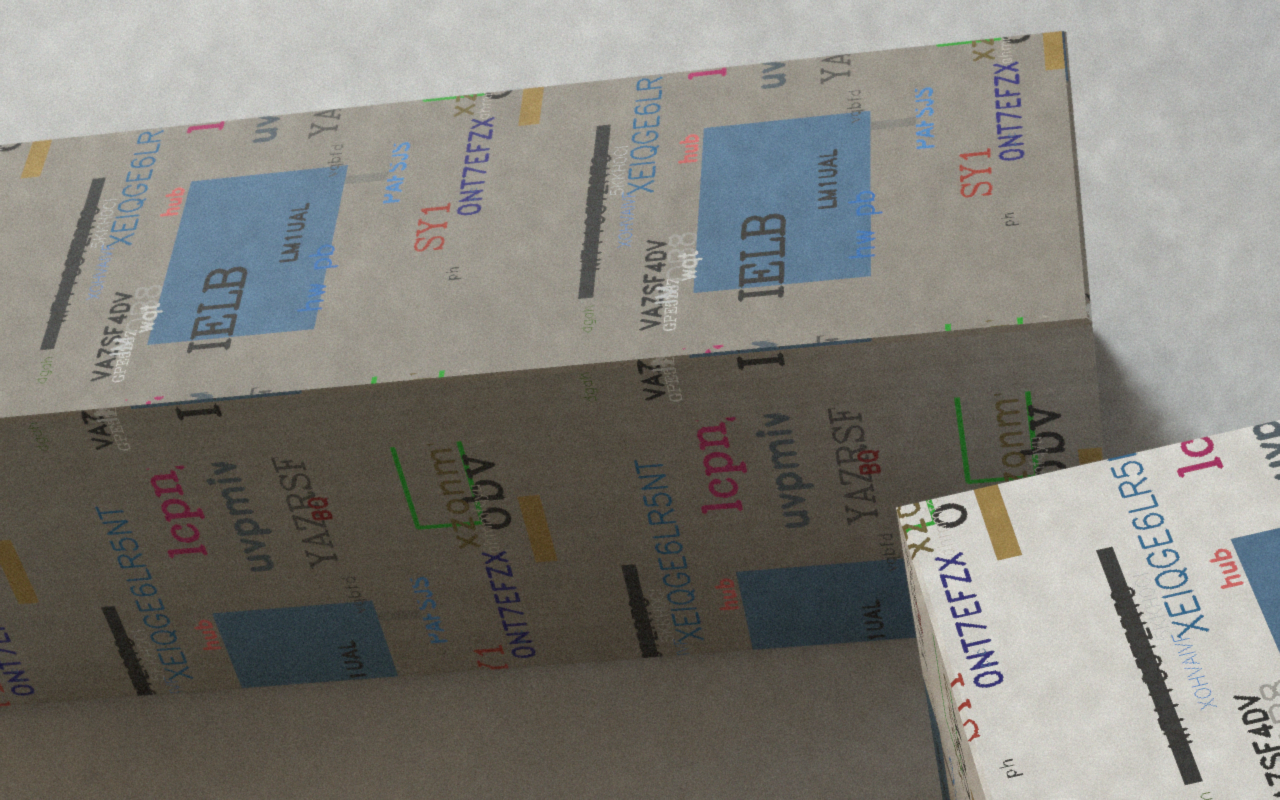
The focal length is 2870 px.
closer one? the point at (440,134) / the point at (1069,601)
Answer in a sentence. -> Comparing the point at (440,134) with the point at (1069,601), the nearer to the camera is the point at (1069,601).
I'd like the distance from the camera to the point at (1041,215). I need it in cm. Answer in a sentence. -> In this image, the depth of the point at (1041,215) is roughly 47.5 centimetres.
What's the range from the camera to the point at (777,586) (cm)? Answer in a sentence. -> In camera coordinates, the point at (777,586) has a depth of 50.0 centimetres.
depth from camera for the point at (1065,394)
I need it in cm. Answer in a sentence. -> Seen from the camera, the point at (1065,394) lies at a depth of 46.5 centimetres.
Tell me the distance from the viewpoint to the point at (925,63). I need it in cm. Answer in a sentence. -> The range from the camera to the point at (925,63) is 51.1 centimetres.
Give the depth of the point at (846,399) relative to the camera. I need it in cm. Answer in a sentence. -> From where the picture was taken, the point at (846,399) is about 46.9 centimetres away.
